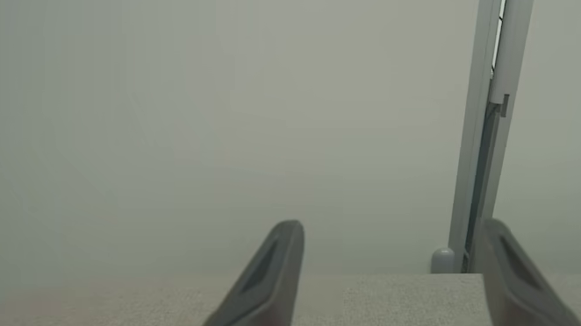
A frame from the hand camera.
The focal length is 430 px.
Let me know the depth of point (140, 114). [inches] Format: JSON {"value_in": 27.0}
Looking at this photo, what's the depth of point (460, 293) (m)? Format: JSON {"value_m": 0.377}
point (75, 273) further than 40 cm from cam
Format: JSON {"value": true}
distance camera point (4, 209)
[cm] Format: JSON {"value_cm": 78.2}
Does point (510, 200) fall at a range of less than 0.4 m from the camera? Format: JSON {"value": false}
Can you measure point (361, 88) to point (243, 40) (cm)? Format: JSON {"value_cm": 16.9}
